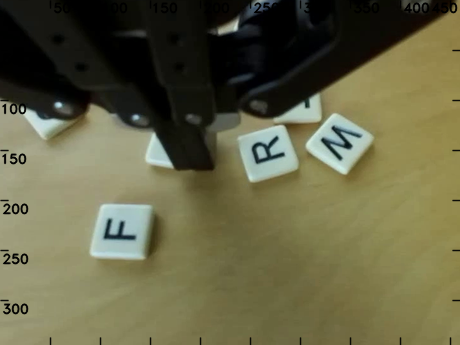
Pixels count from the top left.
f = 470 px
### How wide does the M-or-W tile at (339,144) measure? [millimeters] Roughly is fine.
19 millimeters

